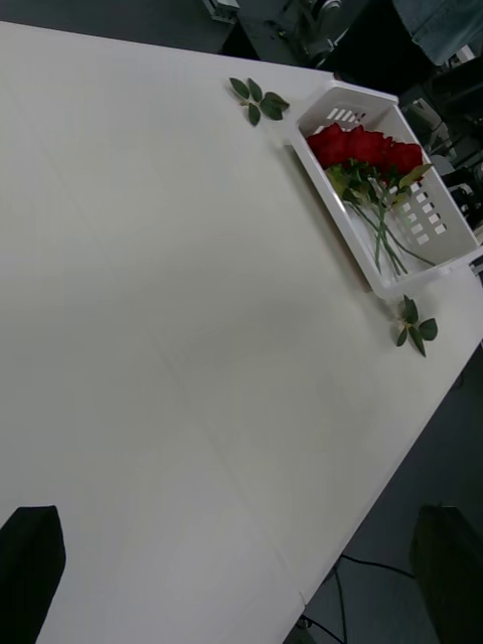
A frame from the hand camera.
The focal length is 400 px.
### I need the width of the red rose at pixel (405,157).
6.4cm.

